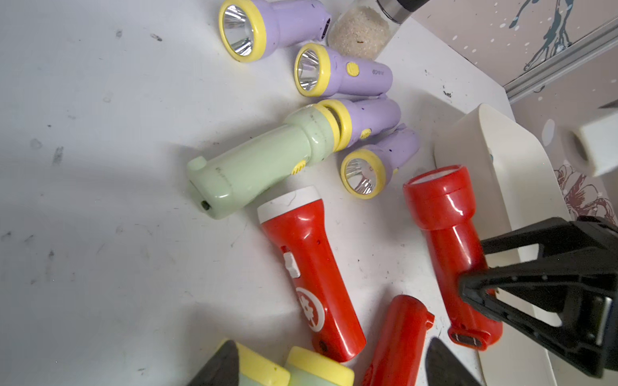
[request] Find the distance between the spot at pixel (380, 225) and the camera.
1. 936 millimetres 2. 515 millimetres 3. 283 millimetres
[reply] 3.
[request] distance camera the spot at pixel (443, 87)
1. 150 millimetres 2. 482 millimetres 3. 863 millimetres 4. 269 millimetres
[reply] 2.
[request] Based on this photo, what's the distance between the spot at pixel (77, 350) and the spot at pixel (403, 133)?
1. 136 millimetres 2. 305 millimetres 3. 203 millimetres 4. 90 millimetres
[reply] 2.
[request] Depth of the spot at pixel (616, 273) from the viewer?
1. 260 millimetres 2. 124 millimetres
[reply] 2.
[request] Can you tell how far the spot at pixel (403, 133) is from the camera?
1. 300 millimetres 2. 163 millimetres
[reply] 1.
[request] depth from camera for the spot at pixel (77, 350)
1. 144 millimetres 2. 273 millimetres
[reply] 1.
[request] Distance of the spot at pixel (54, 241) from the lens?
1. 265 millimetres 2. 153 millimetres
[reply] 2.
